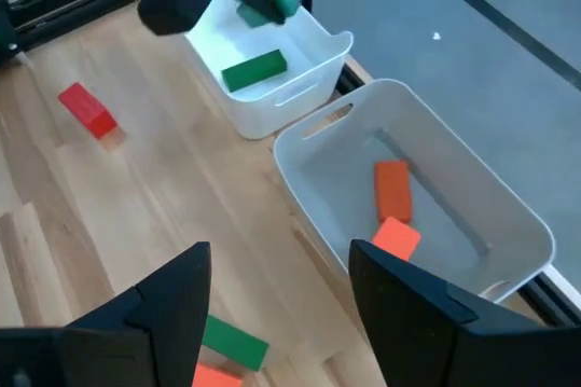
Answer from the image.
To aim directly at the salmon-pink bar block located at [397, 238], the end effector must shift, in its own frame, down.
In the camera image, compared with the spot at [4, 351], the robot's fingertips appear higher.
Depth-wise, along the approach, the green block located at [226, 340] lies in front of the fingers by 14.3 centimeters.
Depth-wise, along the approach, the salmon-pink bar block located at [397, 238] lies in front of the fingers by 15.0 centimeters.
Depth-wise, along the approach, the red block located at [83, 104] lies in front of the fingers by 31.0 centimeters.
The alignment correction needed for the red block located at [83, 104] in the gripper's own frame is 20.0 centimeters to the left and 1.4 centimeters up.
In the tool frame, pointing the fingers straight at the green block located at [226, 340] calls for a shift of 3.1 centimeters to the left and 16.8 centimeters down.
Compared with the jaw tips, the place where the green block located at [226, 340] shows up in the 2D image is lower.
